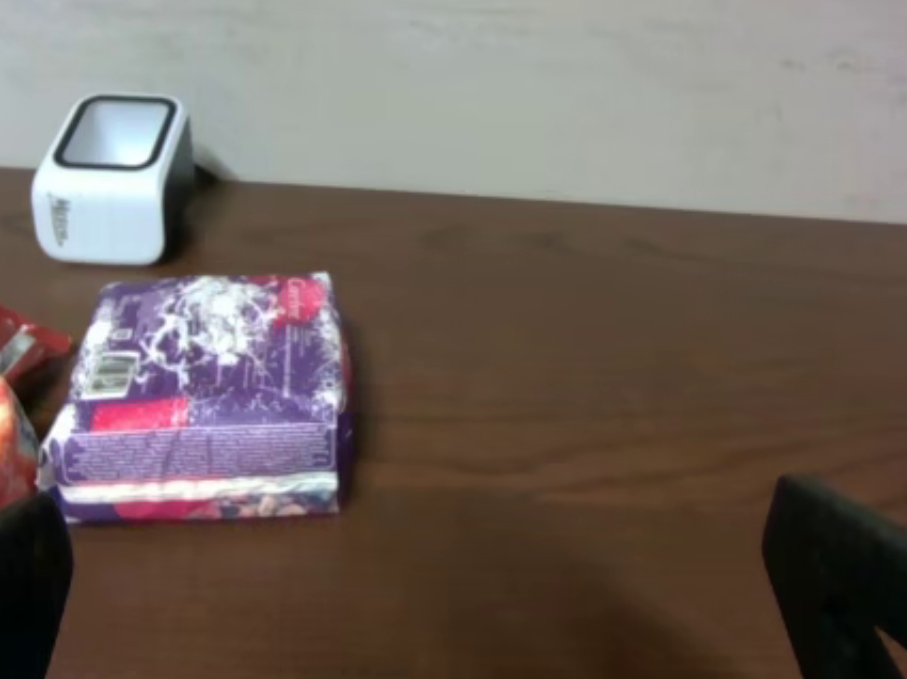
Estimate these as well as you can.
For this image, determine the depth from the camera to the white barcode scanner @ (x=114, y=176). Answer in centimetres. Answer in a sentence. Along the camera's viewing axis, the white barcode scanner @ (x=114, y=176) is 45.4 cm out.
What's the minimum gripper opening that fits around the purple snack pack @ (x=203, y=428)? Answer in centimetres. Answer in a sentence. The width of the purple snack pack @ (x=203, y=428) is 11.0 cm.
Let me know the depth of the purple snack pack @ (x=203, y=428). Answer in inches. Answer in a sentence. The distance between the lens and the purple snack pack @ (x=203, y=428) is 10.6 in.
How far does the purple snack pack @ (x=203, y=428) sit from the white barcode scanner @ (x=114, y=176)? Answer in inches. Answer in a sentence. The direct distance between the white barcode scanner @ (x=114, y=176) and the purple snack pack @ (x=203, y=428) works out to 9.9 in.
